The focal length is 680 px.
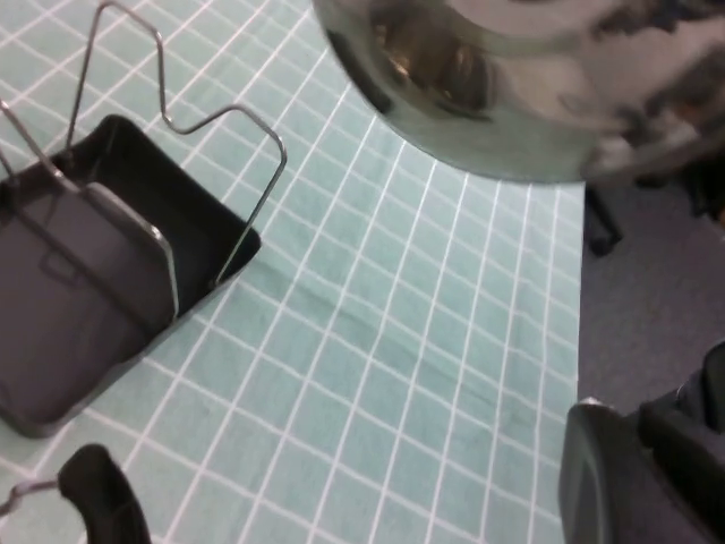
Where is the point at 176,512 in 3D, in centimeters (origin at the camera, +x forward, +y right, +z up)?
(40.5, -10.7, -13.6)

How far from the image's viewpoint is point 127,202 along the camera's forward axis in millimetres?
514

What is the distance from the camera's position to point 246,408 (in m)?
0.464

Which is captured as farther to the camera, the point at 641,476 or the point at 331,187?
the point at 331,187

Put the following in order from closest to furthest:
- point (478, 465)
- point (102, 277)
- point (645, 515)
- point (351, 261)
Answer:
point (645, 515), point (102, 277), point (478, 465), point (351, 261)

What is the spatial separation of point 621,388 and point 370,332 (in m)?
1.520

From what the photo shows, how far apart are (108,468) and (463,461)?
33.6 centimetres

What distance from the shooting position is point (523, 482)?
1.770 ft

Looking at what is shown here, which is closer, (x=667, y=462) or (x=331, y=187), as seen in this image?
(x=667, y=462)

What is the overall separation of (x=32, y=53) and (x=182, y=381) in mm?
313

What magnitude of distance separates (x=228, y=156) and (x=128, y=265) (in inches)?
6.09

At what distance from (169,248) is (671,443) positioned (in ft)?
1.449

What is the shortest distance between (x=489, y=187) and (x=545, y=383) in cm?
24.5

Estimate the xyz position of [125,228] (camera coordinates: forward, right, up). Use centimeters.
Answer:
(50.7, -17.2, 3.9)

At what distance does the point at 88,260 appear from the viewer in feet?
1.565

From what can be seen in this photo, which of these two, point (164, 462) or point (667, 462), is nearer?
point (667, 462)

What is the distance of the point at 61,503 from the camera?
1.252 feet

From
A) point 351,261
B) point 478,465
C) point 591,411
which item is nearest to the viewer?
point 591,411

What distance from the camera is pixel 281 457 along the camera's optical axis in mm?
455

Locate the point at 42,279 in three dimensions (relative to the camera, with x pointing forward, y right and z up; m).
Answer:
(0.453, -0.207, 0.001)

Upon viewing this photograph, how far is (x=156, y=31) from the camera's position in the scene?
2.125 feet

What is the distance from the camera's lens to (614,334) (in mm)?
2009

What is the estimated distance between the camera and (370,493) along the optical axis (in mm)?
470
